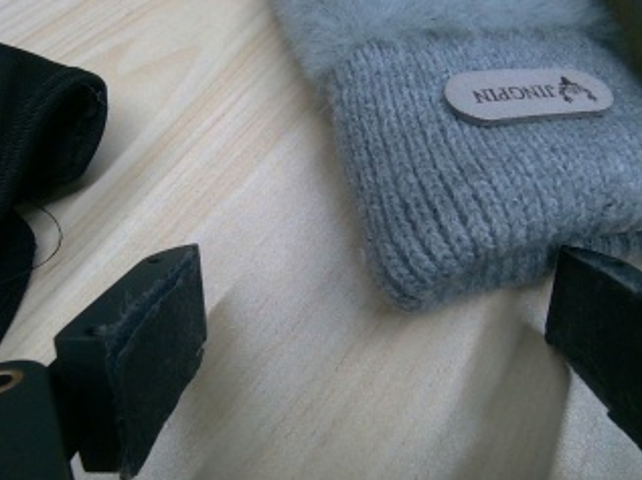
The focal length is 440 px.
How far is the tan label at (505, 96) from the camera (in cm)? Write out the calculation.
Actual span: about 3.8 cm
Edges: (448, 100), (608, 89)
Span in pixels = sqrt((608 - 448)^2 + (100 - 89)^2) = 160 px
Depth = focal length * actual span / span in pixels = 440 * 3.8 / 160 = 10.4 cm
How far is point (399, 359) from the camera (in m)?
0.10
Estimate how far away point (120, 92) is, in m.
0.14
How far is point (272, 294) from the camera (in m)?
0.11
